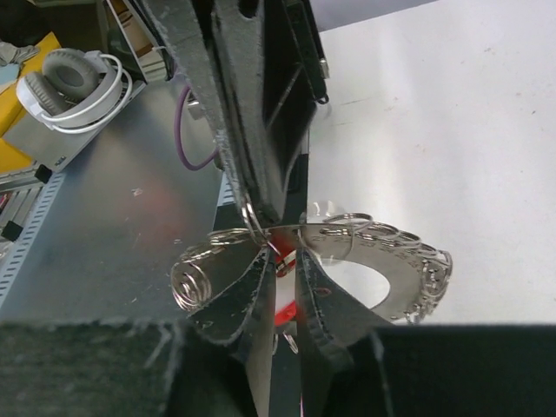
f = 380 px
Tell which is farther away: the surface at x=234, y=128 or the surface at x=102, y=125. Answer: The surface at x=102, y=125.
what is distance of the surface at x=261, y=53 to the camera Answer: 148 mm.
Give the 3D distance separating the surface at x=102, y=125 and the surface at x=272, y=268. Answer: 692 mm.
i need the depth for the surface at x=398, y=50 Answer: 570 mm.
